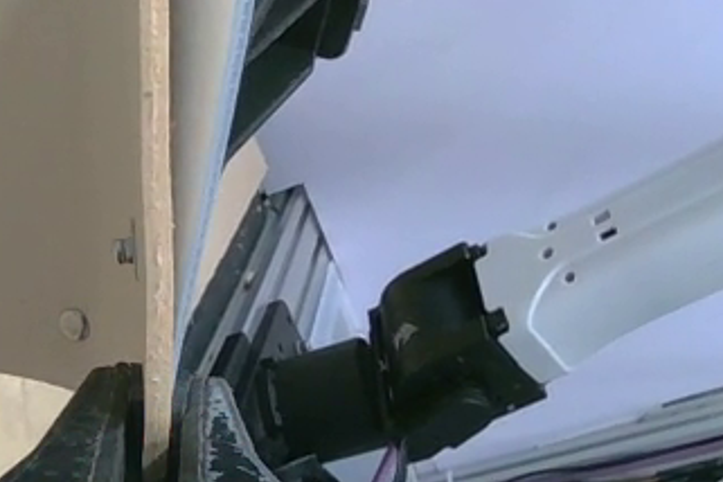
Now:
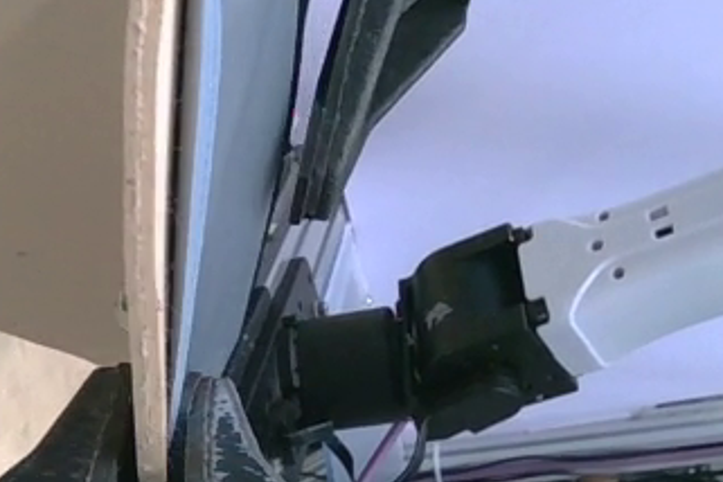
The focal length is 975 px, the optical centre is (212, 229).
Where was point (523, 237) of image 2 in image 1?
[479, 253]
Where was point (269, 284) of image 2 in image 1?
[246, 330]
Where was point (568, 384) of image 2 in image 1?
[537, 391]
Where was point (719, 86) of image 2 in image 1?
[668, 86]
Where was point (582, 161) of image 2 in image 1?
[548, 174]
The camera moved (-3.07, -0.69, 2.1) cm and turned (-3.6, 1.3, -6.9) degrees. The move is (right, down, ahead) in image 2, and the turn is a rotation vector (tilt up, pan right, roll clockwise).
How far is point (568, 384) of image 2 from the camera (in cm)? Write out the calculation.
Match in image 1: (537, 391)
Lens distortion: small
Without the rotation = (537, 391) rotated by (3.6, -1.3, 6.9) degrees = (492, 364)
Shift in x = 492 - 568 = -76 px
Pixels from centre = 492 - 212 = 280 px
Depth = (focal length * move right - pixels from centre * move ahead) / shift = (975 * (-3.07) - 280 * 2.1) / (-76) = (-2993.25 - 588) / (-76) = -3581.25 / (-76) = 47.1 cm
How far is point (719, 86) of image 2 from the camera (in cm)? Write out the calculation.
Match in image 1: (668, 86)
Lens distortion: small
Without the rotation = (668, 86) rotated by (3.6, -1.3, 6.9) degrees = (663, 80)
Shift in x = 663 - 719 = -56 px
Pixels from centre = 663 - 212 = 451 px
Depth = (focal length * move right - pixels from centre * move ahead) / shift = (975 * (-3.07) - 451 * 2.1) / (-56) = (-2993.25 - 947.1) / (-56) = -3940.35 / (-56) = 70.4 cm
